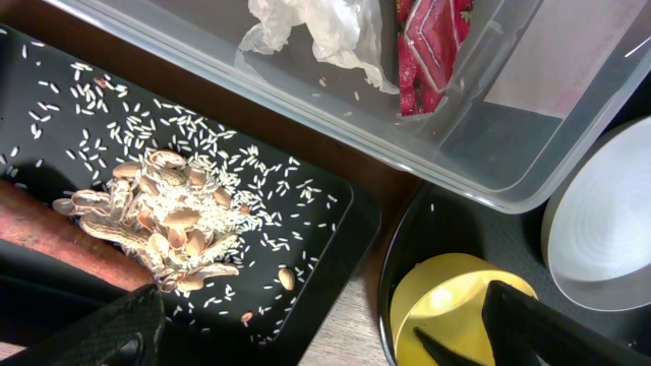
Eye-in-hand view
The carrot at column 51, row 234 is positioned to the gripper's left.
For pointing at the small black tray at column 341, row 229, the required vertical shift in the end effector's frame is down.
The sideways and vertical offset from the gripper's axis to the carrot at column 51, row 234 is 175mm left and 49mm down.
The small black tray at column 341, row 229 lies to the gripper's right.
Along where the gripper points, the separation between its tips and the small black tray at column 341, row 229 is 145mm.
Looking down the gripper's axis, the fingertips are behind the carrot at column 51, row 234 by 102mm.
